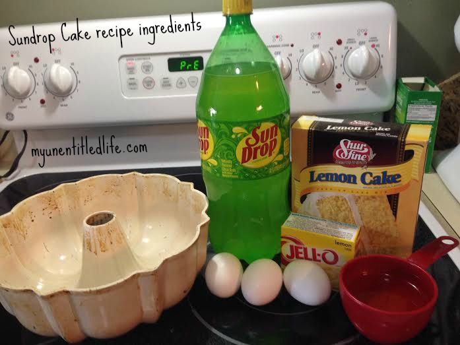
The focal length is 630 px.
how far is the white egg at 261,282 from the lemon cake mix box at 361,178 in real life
Around 163 mm, point to point.
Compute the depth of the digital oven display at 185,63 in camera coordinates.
It's 910 mm away.
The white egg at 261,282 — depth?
About 685 mm.
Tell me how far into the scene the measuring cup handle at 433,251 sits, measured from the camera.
Its depth is about 701 mm.
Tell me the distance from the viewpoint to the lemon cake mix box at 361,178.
Around 715 mm.
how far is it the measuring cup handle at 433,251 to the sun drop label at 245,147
Best guess: 239 mm.
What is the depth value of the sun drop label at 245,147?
Around 705 mm.
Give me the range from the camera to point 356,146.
Looks like 705 mm.
